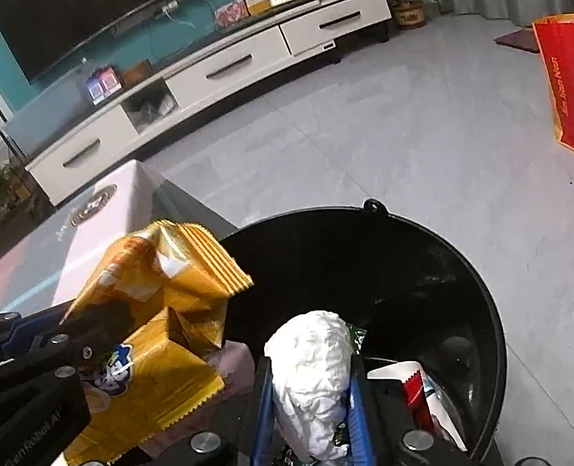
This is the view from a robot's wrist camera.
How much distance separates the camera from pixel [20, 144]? 1.648m
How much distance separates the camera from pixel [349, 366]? 0.110m
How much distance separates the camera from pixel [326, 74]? 1.796m
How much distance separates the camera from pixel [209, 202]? 1.279m
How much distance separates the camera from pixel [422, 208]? 0.860m
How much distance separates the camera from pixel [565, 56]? 0.650m
